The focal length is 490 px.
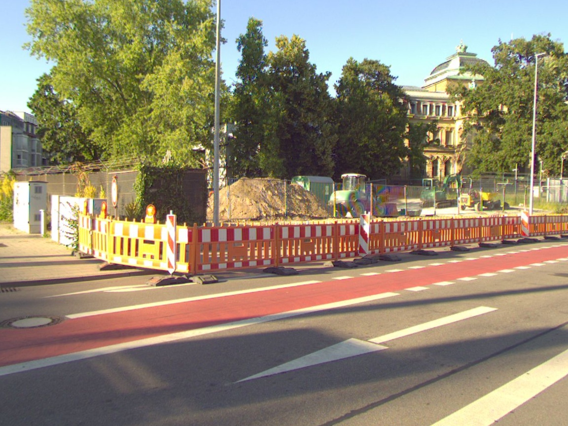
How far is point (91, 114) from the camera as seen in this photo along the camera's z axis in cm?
4080

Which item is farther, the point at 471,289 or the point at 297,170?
the point at 297,170

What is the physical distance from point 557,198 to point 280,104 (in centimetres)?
2612

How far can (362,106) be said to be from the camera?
53013 millimetres

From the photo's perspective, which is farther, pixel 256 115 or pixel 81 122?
pixel 256 115

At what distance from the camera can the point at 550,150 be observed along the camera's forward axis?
61.0m

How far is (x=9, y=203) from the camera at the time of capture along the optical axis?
2178cm

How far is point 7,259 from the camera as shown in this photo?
10.9m

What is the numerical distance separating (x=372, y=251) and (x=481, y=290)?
5227 millimetres

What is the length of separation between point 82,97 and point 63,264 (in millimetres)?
34064

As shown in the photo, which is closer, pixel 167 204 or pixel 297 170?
pixel 167 204

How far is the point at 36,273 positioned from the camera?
30.8ft

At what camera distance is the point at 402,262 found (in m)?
13.1

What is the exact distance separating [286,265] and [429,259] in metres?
4.19

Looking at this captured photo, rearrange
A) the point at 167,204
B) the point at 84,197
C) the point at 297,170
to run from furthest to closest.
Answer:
the point at 297,170, the point at 167,204, the point at 84,197

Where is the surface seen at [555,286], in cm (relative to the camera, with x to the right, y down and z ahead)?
(492, 127, 946)

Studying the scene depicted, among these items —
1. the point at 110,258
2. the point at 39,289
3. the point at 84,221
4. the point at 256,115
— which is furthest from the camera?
the point at 256,115

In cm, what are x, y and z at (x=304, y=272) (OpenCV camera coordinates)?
(43, 125, 1085)

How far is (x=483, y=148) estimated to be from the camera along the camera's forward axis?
7780cm

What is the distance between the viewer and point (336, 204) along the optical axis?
2683 cm

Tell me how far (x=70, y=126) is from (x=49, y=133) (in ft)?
6.78

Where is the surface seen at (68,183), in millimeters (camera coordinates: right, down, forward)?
(-9203, -1191, 20088)

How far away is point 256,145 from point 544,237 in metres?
30.6
